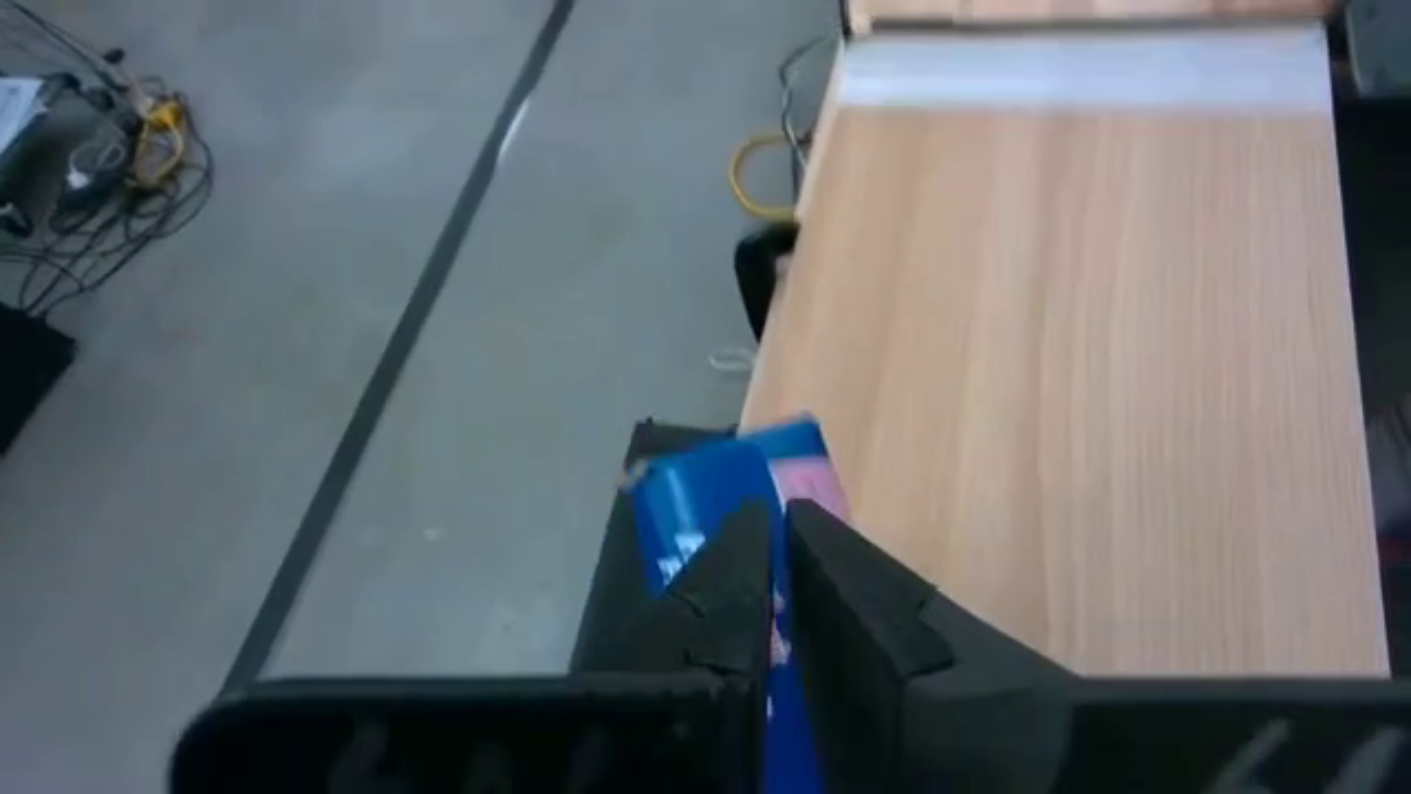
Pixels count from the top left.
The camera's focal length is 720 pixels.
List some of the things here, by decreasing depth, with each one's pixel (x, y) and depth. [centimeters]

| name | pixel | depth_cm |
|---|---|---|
| yellow cable | [166, 115] | 214.5 |
| tangled black cable | [78, 254] | 200.4 |

